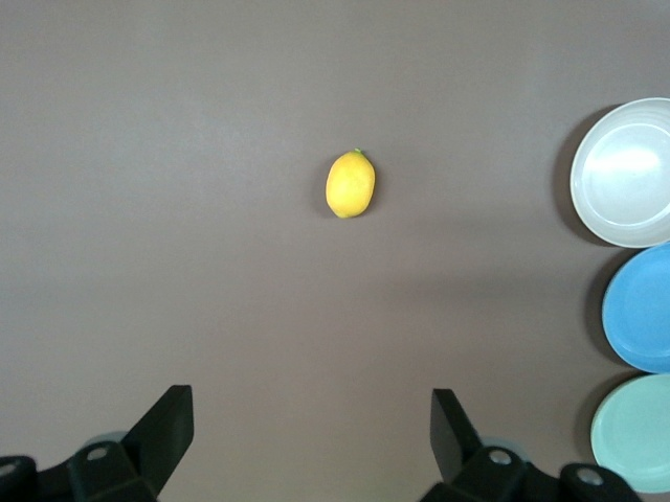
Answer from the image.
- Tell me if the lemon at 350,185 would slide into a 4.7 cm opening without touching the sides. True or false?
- false
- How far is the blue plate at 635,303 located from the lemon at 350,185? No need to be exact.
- 45 cm
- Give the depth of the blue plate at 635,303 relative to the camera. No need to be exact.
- 58 cm
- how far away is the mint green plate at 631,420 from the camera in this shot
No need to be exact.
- 61 cm
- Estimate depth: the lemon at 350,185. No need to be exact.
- 51 cm
